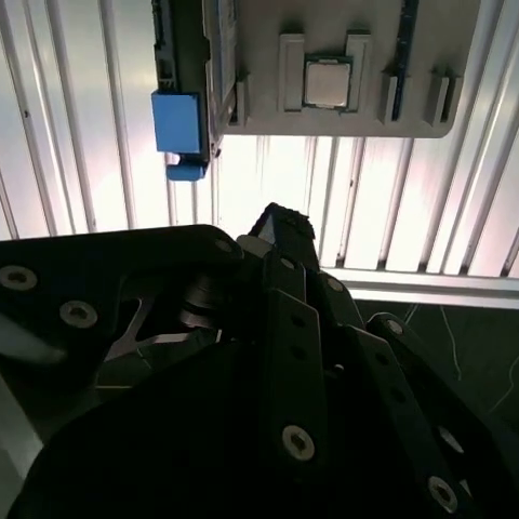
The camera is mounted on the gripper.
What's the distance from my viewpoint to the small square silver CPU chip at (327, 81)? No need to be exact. 31 centimetres
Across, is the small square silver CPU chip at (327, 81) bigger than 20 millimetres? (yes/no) Yes
